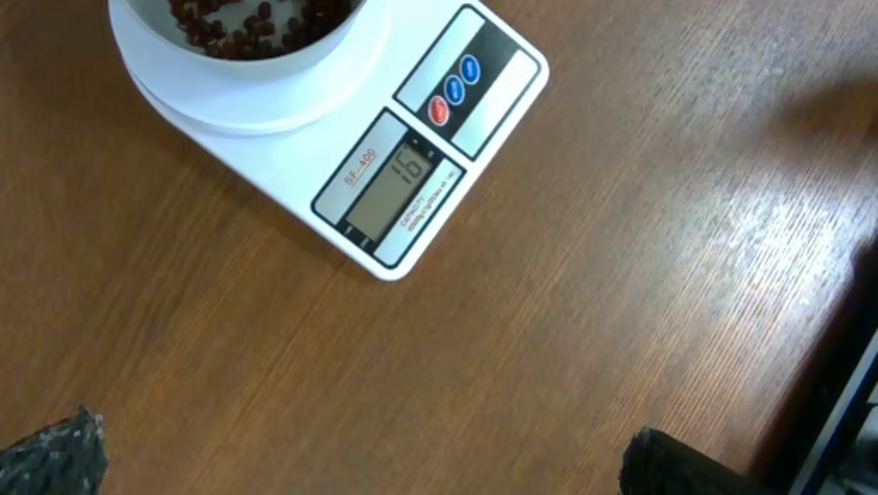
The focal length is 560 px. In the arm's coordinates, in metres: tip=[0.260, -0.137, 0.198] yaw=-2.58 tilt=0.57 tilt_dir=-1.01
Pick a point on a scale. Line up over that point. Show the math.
Scale: pixel (365, 137)
Where the gripper would land: (369, 362)
Offset right in the image ~ -0.004 m
Offset up in the image ~ 0.118 m
Image right, in the arm's axes = (cos(yaw), sin(yaw)) = (cos(-2.58), sin(-2.58)) = (-0.846, -0.533)
Image up, in the arm's axes = (-sin(yaw), cos(yaw)) = (0.533, -0.846)
Move = offset right * image right + offset up * image up = -0.004 * (-0.846, -0.533) + 0.118 * (0.533, -0.846) = (0.066, -0.098) m
Goal = tip + move = (0.260, -0.137) + (0.066, -0.098) = (0.326, -0.235) m
Distance to move = sqrt(0.066**2 + (-0.098)**2) = 0.118 m
Lined up to begin with (within 0.02 m)? 0.118 >= 0.02, so no
